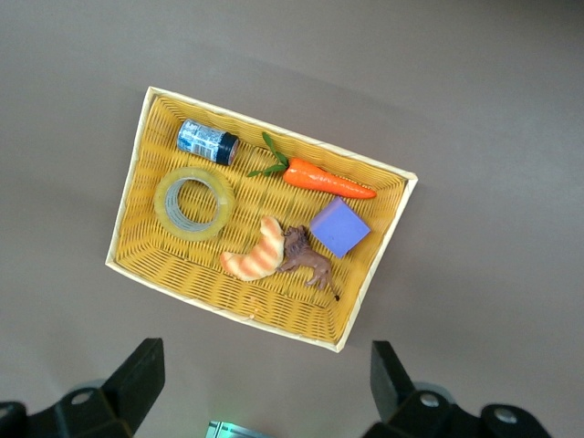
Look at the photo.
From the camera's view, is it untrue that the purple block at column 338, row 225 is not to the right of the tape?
Yes.
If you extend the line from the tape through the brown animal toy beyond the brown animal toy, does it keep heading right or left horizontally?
Right.
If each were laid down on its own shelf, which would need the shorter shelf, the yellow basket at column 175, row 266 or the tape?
The tape.
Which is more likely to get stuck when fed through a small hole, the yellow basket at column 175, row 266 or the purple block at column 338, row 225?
The yellow basket.
